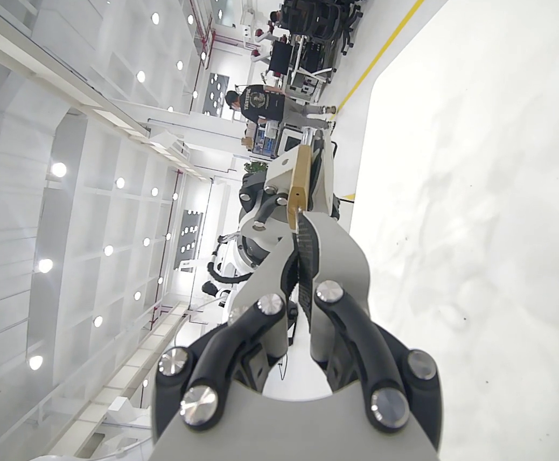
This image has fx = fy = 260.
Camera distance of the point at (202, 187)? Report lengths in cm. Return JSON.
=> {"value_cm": 640.0}
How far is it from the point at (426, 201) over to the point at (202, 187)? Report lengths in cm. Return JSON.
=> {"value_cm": 650.2}
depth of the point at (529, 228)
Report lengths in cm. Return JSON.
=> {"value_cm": 18.7}
